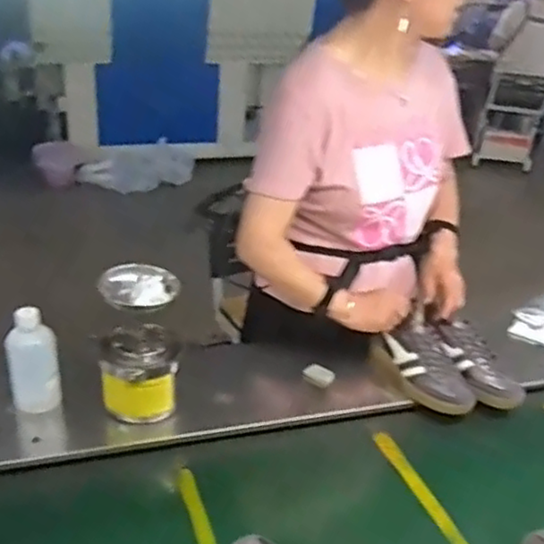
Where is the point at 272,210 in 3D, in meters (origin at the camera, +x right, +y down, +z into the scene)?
(0.000, -0.097, 1.186)

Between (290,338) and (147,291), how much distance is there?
0.424 metres

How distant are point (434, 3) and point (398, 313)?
0.492 m

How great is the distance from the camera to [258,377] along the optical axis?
4.640 feet

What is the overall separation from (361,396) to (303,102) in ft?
1.825

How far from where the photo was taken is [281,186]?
1183mm

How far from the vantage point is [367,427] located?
1.373 metres

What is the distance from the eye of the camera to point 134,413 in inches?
42.73

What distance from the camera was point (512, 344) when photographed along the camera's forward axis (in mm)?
1467

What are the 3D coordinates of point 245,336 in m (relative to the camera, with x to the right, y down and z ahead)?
(-0.054, 0.138, 1.426)

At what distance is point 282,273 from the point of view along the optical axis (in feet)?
3.951

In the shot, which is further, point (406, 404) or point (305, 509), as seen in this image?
point (305, 509)

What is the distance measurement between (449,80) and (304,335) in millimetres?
533

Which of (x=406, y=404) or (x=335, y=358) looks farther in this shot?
(x=335, y=358)

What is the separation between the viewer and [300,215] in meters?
1.208

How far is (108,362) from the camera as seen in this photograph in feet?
3.519

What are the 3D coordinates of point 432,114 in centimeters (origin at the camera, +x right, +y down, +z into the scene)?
(28.7, -27.5, 130.8)

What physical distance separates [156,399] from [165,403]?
0.018m

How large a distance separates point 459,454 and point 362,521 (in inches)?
9.76

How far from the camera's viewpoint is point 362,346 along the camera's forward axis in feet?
4.546
